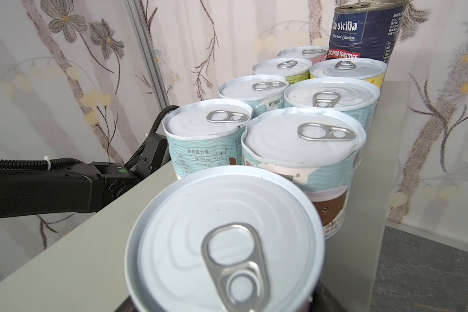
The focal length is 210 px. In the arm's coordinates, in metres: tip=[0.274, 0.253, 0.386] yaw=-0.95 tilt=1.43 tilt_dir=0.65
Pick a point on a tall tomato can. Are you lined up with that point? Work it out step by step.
Tall tomato can: pixel (367, 29)
Going straight down, the gripper lands at: (228, 292)
Gap right in the picture ≈ 0.166 m
Gap up in the picture ≈ 0.225 m
Picture right, in the arm's axes = (cos(yaw), sin(yaw)) = (cos(-0.95), sin(-0.95)) = (0.582, -0.813)
Picture up, in the arm's axes = (-sin(yaw), cos(yaw)) = (0.813, 0.582)
Move = gap right × picture right + gap up × picture up = 0.166 × (0.582, -0.813) + 0.225 × (0.813, 0.582) = (0.280, -0.004) m
Target = tip + move = (0.274, 0.253) + (0.280, -0.004) = (0.554, 0.249) m
Distance to move = √(0.280² + (-0.004)²) = 0.280 m
Lined up (within 0.02 m)? 0.280 ≥ 0.02, so no
